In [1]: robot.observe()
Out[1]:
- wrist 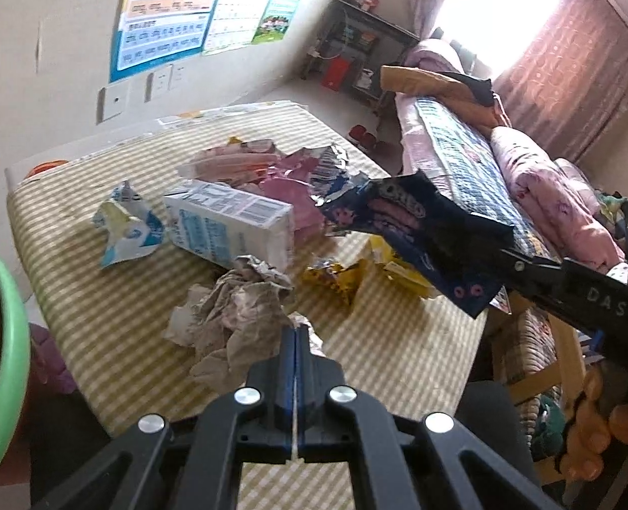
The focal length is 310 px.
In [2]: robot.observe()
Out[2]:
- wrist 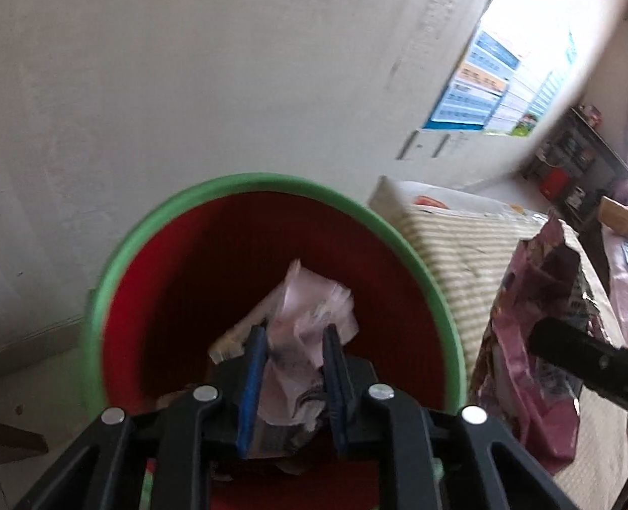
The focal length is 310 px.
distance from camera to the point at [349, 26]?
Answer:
32.3 cm
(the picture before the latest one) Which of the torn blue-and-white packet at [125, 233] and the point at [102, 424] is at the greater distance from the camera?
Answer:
the torn blue-and-white packet at [125, 233]
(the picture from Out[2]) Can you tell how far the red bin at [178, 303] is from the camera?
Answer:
25.2 cm
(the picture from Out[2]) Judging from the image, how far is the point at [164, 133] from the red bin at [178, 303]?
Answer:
20.1 cm
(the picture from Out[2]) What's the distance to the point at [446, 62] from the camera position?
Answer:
48.4 cm
